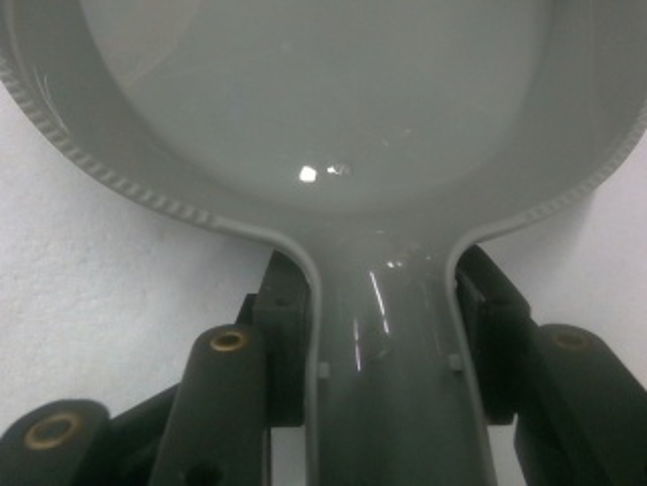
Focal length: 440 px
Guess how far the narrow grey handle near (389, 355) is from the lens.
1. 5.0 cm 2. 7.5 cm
2
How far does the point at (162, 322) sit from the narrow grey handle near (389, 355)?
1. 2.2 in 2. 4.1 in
1
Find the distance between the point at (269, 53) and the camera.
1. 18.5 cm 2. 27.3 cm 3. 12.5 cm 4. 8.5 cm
3
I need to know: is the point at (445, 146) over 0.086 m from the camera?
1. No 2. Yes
2
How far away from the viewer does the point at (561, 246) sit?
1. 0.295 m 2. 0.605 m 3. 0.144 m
3
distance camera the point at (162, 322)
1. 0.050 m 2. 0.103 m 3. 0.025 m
2
